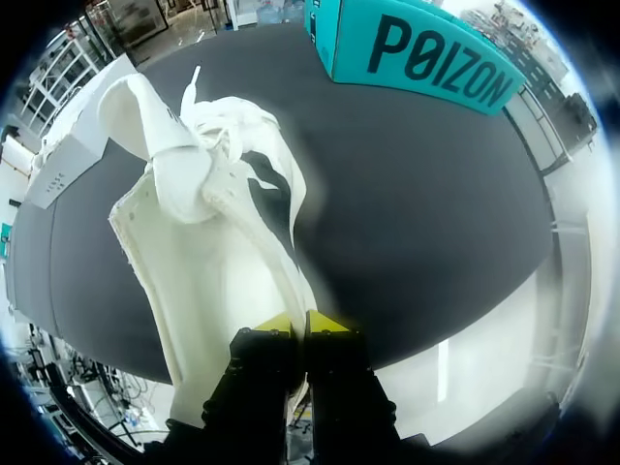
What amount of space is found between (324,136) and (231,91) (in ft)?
0.544

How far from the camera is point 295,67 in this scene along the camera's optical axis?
0.248 m

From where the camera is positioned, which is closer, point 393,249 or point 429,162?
point 393,249

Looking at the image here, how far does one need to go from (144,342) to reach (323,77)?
0.437m

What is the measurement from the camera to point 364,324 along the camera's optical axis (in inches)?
6.88

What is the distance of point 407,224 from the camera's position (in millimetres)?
195

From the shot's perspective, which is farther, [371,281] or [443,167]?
[443,167]

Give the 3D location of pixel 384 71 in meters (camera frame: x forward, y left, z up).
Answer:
(0.208, -0.117, 0.237)

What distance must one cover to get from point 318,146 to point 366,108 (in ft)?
0.334

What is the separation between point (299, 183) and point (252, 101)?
0.504 ft

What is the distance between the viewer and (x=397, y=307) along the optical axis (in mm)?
178

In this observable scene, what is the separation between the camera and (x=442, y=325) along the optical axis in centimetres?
17.2

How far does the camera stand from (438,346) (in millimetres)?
168

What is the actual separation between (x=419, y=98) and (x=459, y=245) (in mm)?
242

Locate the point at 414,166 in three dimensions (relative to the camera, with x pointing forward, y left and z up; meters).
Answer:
(0.210, -0.134, 0.083)

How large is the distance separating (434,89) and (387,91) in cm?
9.4

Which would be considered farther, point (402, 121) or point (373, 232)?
point (402, 121)

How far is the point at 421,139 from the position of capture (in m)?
0.220

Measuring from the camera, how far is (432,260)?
0.187m

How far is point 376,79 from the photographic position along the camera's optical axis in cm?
22.7

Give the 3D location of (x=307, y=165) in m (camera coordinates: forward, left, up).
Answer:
(0.207, -0.005, 0.074)
